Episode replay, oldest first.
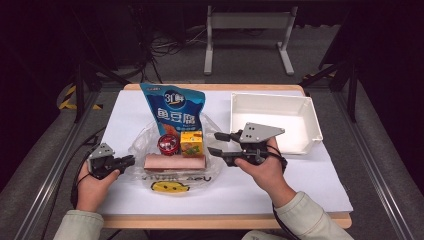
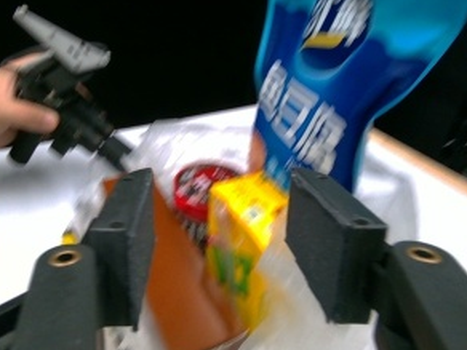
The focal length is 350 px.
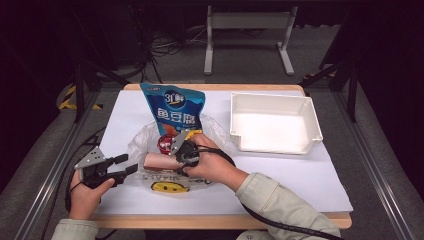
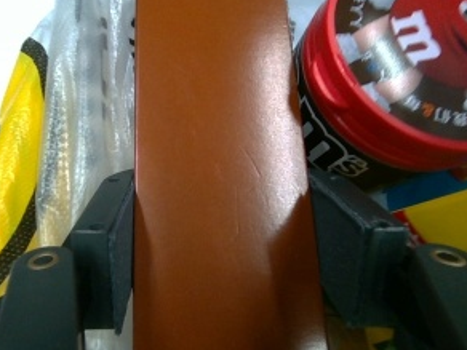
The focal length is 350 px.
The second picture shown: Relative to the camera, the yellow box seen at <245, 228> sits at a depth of two hundred four millimetres.
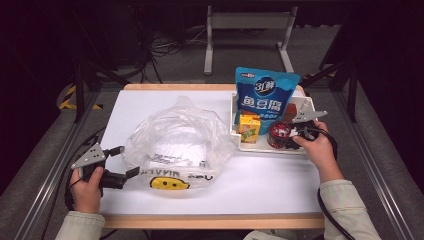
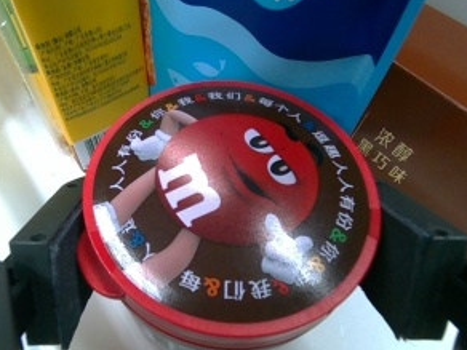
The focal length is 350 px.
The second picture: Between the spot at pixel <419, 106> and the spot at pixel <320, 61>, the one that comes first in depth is the spot at pixel <320, 61>.
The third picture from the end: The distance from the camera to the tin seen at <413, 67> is ninety-three millimetres.
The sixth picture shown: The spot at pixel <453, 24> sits one hundred sixty-four millimetres from the camera.
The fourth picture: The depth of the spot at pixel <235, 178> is eighty-seven millimetres.
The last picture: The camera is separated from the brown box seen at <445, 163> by one hundred forty-three millimetres.
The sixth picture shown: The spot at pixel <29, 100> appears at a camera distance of one hundred seventy-seven millimetres.
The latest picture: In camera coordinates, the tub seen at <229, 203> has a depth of sixty-five millimetres.
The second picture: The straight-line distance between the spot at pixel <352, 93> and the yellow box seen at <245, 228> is ninety-five millimetres.
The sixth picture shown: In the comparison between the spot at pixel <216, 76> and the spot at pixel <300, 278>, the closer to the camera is the spot at pixel <300, 278>.
